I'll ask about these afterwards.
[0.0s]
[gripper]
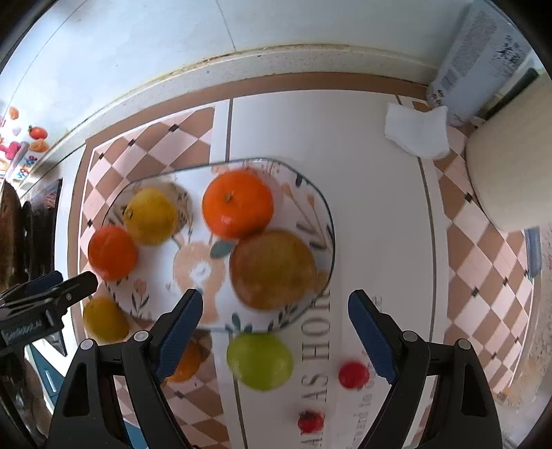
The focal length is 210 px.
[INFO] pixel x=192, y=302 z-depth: 0.100 metres
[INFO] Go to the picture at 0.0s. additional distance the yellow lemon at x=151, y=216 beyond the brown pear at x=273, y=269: 0.033 metres
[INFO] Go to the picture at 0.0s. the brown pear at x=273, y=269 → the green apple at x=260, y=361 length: 0.081 metres
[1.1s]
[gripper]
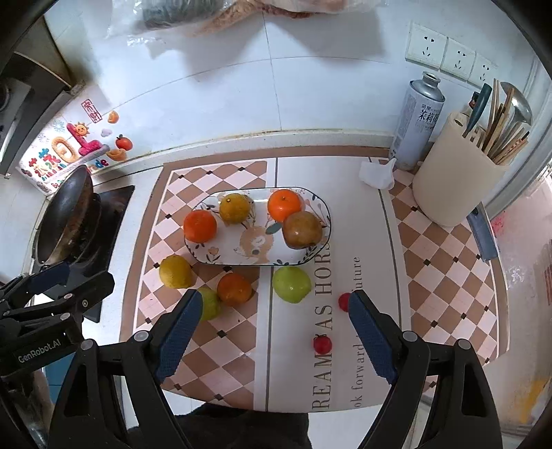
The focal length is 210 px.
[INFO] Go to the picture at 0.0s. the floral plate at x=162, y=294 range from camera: 0.204 metres
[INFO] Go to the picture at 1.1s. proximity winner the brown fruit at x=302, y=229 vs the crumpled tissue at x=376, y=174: the brown fruit
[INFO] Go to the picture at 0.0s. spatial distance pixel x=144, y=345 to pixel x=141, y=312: 0.165 metres
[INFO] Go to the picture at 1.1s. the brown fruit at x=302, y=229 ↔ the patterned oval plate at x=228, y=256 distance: 0.143 metres
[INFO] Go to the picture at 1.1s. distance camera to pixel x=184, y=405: 0.283 metres
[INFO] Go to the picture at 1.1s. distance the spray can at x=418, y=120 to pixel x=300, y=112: 0.253 metres
